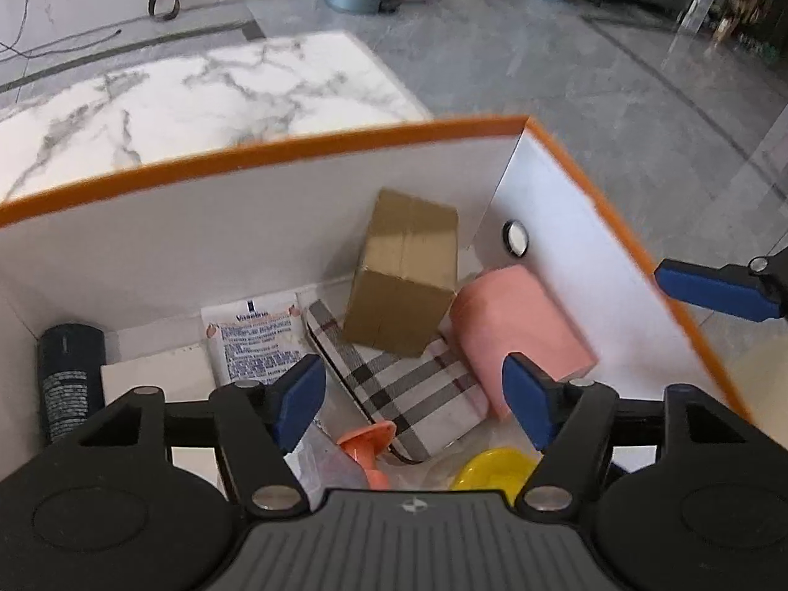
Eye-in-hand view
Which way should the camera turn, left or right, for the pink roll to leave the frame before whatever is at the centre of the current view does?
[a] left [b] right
a
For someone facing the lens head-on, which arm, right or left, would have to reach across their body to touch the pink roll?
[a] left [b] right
b
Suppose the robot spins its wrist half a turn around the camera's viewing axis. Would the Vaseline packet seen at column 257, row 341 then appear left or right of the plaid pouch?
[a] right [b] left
a
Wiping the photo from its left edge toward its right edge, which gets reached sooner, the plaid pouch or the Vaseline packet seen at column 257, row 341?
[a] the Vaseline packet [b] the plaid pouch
a
